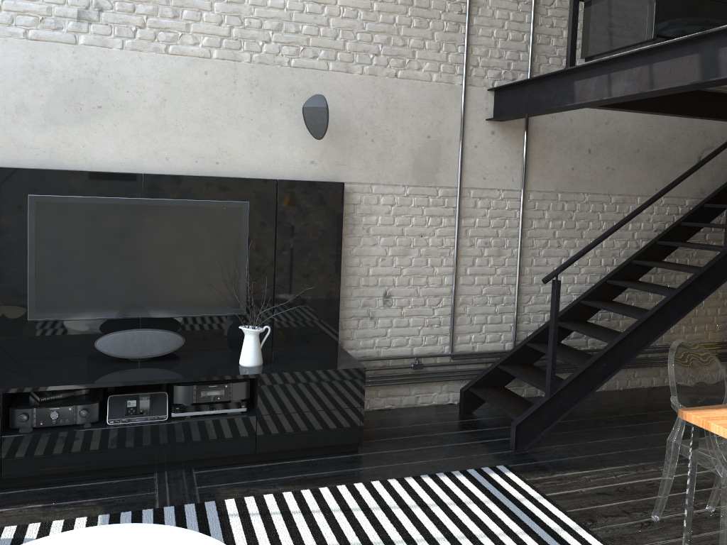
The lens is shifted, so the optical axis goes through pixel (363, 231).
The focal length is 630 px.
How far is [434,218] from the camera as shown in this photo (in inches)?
190

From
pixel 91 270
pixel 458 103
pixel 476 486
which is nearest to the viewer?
pixel 476 486

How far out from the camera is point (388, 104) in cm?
464

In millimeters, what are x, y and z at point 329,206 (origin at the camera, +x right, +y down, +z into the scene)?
(-239, -176, 4455)

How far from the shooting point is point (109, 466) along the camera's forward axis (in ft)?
11.5

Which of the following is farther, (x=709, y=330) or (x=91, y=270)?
(x=709, y=330)

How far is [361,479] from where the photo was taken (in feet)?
12.0

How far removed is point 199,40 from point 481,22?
214 centimetres

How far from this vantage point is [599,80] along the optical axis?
149 inches

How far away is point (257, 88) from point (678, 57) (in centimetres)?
259

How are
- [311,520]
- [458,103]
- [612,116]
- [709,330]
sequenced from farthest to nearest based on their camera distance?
1. [709,330]
2. [612,116]
3. [458,103]
4. [311,520]

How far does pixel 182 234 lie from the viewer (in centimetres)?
407

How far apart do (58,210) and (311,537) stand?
2.40m

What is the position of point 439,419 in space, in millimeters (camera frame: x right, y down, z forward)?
(560, 1393, 4651)

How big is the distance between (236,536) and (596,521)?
1.84 m

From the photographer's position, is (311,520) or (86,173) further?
(86,173)

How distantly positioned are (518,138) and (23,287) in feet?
12.1

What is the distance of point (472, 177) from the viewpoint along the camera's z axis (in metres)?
4.91

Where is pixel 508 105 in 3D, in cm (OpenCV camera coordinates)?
(109, -95, 472)

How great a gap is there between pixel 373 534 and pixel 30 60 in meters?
3.37

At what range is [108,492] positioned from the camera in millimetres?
3375

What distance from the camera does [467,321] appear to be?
500 centimetres

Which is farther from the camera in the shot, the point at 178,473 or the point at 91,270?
the point at 91,270
